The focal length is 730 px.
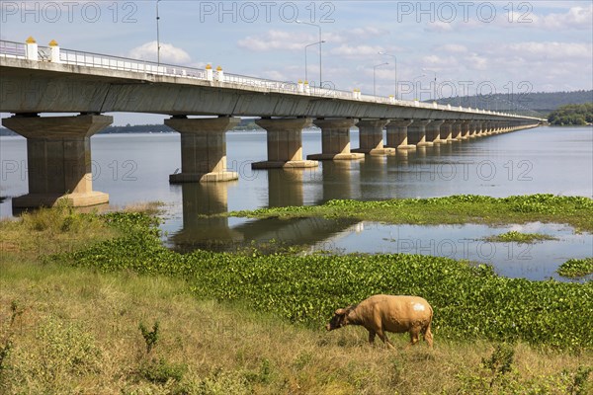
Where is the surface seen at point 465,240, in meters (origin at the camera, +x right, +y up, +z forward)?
(6.55, -1.67, 28.45)

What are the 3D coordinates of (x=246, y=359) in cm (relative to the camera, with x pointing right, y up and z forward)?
(-84, -274, 1236)

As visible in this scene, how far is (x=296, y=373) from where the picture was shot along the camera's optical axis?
11422 millimetres

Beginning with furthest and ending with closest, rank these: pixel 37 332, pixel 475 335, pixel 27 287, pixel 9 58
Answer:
pixel 9 58 → pixel 27 287 → pixel 475 335 → pixel 37 332

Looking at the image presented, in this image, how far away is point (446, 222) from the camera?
33.3 m

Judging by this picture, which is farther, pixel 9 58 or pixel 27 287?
pixel 9 58

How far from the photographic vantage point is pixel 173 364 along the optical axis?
11.4 meters

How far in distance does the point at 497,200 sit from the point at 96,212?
2099cm

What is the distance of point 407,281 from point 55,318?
31.6 ft

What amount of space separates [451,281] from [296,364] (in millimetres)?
8984

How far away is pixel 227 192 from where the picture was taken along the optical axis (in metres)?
51.4

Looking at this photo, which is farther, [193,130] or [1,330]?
[193,130]

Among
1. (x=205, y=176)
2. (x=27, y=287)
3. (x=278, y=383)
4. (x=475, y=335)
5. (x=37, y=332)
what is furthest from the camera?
(x=205, y=176)

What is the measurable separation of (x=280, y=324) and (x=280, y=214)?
71.4 ft

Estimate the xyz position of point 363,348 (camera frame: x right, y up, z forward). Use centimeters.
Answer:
(123, -278, 1351)

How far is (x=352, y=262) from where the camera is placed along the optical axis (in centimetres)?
2256

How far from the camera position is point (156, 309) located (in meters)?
16.7

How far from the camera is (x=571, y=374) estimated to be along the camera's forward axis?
37.9 ft

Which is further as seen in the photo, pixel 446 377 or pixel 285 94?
pixel 285 94

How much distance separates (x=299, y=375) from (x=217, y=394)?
1740 mm

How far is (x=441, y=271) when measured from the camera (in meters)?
21.3

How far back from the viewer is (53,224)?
102 feet

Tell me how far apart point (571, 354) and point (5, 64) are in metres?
26.3
